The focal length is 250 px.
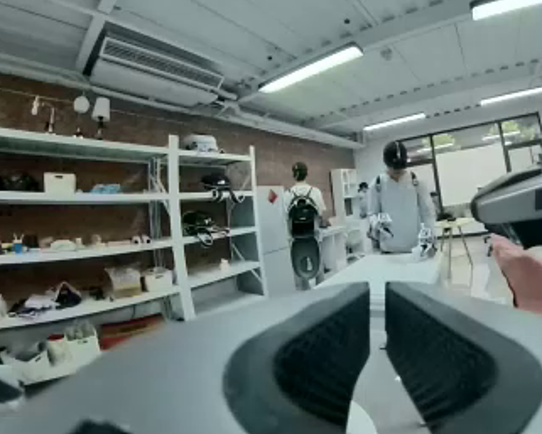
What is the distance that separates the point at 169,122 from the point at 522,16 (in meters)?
4.025

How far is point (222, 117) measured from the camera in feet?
10.618

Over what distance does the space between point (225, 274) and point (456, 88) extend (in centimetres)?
384.0

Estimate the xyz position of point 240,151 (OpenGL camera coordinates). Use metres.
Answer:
(-0.451, 0.901, -3.653)

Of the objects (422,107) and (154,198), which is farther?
(422,107)

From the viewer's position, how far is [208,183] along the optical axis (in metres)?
2.820

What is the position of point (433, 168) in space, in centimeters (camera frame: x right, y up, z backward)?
(304.3, 86.2, -412.0)

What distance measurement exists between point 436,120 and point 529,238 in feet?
17.025

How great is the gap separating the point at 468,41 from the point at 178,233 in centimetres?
354.7

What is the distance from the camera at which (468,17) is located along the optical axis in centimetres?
117.2

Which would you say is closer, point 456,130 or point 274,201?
point 274,201

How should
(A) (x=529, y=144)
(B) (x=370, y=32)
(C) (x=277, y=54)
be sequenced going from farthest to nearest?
(A) (x=529, y=144) > (C) (x=277, y=54) > (B) (x=370, y=32)

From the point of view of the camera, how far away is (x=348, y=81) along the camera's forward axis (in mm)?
2914

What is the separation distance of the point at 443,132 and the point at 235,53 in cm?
401.7

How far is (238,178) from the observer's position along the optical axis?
3.586 metres

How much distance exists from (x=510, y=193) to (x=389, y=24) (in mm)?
2345

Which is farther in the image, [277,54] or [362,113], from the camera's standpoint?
[362,113]

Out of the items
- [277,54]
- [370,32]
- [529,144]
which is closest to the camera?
[370,32]

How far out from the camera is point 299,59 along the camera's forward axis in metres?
2.397

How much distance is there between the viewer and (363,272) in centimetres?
143.9

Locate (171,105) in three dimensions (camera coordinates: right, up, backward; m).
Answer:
(-1.192, 1.183, -2.845)

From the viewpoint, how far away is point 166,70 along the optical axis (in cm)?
222.1

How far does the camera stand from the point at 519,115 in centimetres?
289.8
